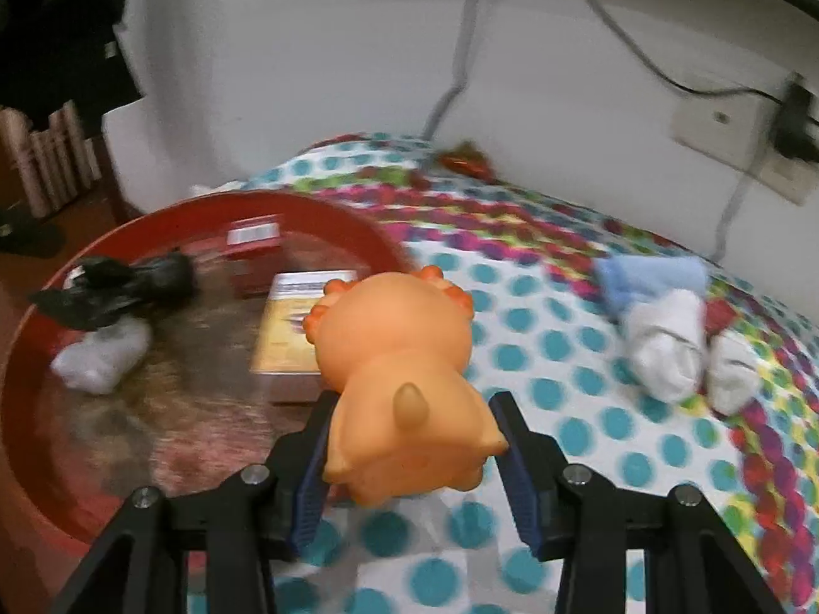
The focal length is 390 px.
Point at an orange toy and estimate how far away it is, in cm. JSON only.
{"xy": [391, 337], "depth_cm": 10.7}
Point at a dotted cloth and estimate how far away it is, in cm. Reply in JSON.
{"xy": [429, 587], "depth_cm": 14.0}
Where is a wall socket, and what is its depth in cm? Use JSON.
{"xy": [724, 130], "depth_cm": 26.5}
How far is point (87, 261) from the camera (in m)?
0.191
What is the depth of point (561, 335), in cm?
26.0
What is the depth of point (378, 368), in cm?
10.1
